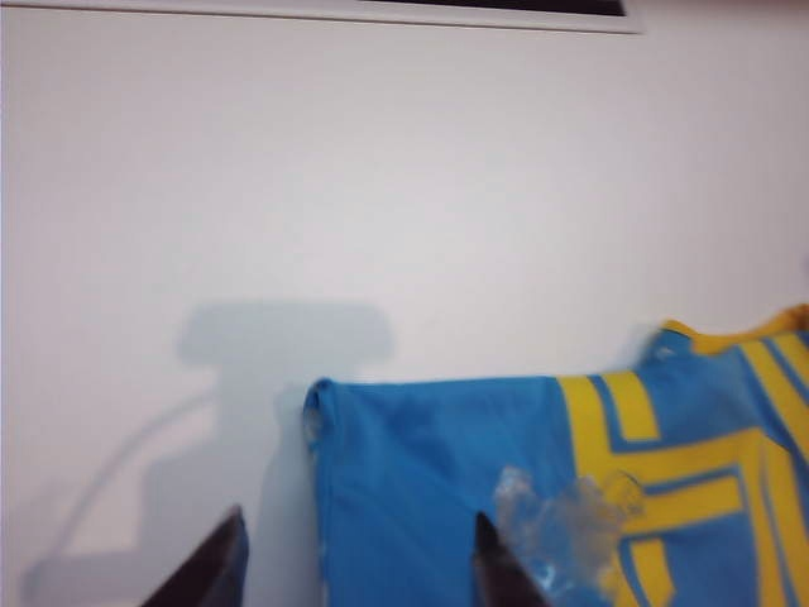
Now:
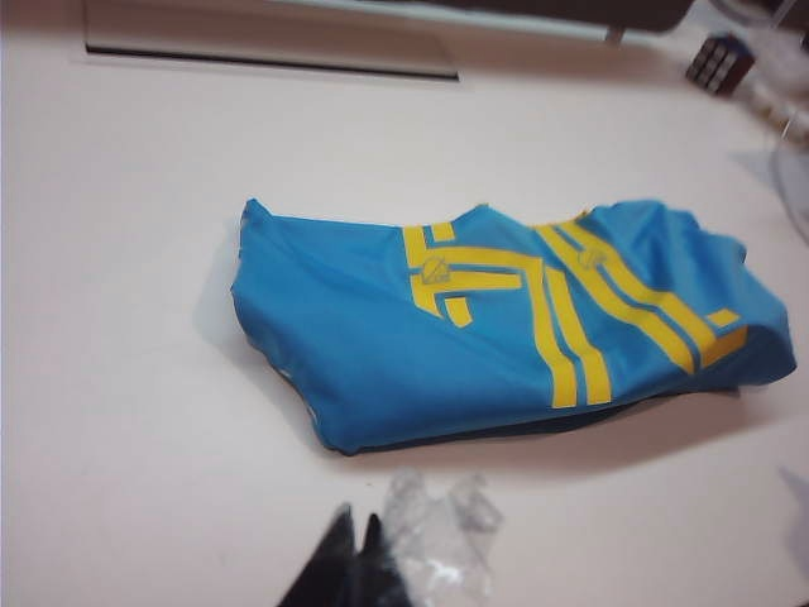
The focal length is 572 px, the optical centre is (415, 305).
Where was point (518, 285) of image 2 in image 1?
[736, 501]
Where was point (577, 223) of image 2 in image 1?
[799, 336]
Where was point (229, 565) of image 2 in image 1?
out of view
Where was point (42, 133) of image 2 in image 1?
out of view
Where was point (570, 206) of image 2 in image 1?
[774, 276]
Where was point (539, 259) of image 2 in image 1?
[755, 430]
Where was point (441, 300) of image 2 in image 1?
[627, 551]
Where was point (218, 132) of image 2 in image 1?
[251, 176]
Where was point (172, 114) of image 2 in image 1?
[166, 137]
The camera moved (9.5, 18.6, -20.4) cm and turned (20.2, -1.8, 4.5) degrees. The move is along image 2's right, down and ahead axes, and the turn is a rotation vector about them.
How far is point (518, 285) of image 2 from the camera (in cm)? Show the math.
Same point in image 1: (736, 501)
Lens distortion: small
Without the rotation = (736, 501) rotated by (-20.2, 1.8, -4.5) degrees = (859, 741)
Parallax in y = 741 - 285 = 456 px
Pixels from centre = 741 - 305 = 436 px
Depth = (focal length * move down - pixels from centre * move ahead) / parallax = (572 * 18.6 - 436 * (-20.4)) / 456 = (10639.2 - (-8894.4)) / 456 = 19533.6 / 456 = 42.8 cm
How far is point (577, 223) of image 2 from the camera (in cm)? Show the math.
Same point in image 1: (799, 336)
Lens distortion: small
Without the rotation = (799, 336) rotated by (-20.2, 1.8, -4.5) degrees = (867, 519)
Parallax in y = 519 - 223 = 296 px
Pixels from centre = 519 - 305 = 214 px
Depth = (focal length * move down - pixels from centre * move ahead) / parallax = (572 * 18.6 - 214 * (-20.4)) / 296 = (10639.2 - (-4365.6)) / 296 = 15004.8 / 296 = 50.7 cm
